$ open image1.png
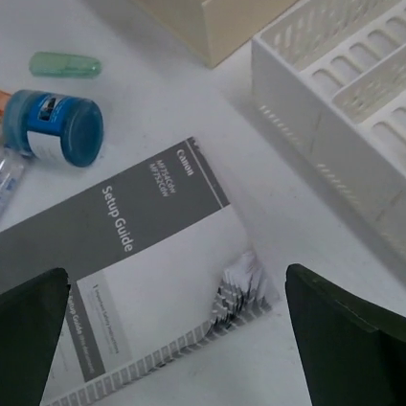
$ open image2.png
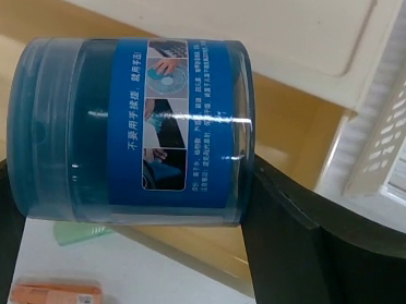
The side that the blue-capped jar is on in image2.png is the left.
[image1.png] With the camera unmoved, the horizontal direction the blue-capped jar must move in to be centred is right.
